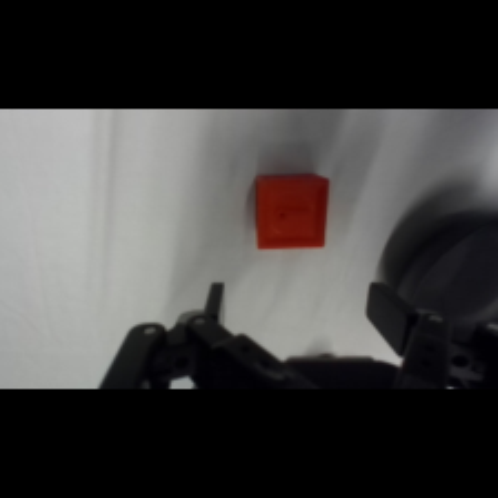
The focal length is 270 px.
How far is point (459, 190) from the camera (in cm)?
25.0
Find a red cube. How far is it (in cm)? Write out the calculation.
Location: (292, 210)
Edges: (256, 211), (325, 211)
Span in pixels = 325 - 256 = 69 px
Physical span ~ 5.5 cm
Distance = focal length * physical span / span in pixels = 270 * 5.5 / 69 = 21.5 cm
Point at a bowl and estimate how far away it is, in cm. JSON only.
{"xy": [439, 261], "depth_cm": 26.9}
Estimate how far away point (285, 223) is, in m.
0.22
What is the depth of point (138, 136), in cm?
24.3
